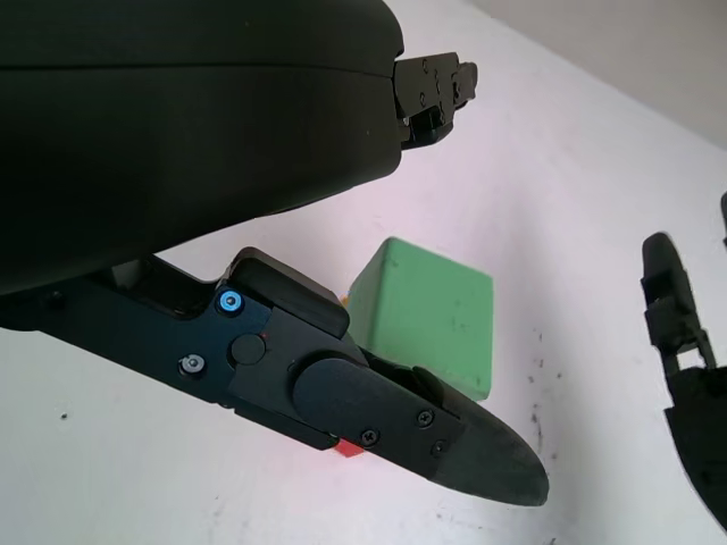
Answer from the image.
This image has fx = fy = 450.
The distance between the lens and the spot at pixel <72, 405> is 22.7cm.
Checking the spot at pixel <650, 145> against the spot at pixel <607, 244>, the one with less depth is the spot at pixel <607, 244>.
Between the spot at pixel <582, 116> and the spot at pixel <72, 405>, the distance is 61.1cm.
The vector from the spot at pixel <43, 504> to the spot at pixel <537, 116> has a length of 55.7cm.
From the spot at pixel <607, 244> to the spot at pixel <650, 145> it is 24.0cm.
